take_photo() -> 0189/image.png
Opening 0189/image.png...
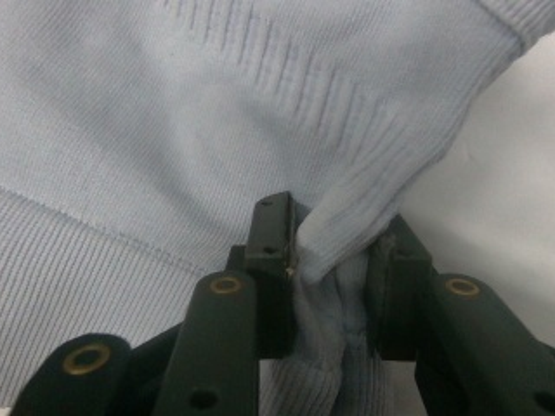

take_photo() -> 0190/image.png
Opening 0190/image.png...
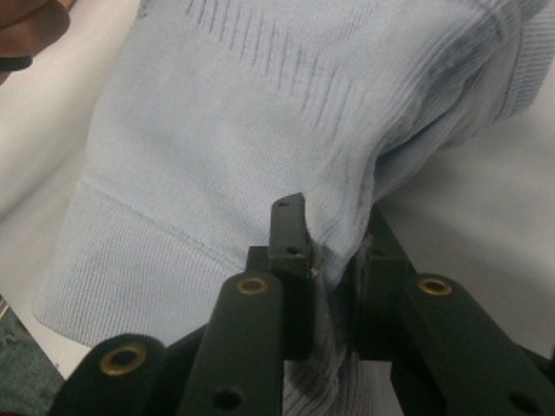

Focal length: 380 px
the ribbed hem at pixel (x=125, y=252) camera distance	123 millimetres.
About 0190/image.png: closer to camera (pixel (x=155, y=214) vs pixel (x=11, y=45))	Pixel (x=155, y=214).
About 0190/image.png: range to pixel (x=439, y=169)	144 millimetres.
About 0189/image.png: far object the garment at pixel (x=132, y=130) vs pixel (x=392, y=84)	The garment at pixel (x=132, y=130).
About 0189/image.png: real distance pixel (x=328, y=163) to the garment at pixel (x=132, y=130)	58 millimetres.
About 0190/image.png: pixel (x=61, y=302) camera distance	118 millimetres.
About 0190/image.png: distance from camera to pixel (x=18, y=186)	267 millimetres.
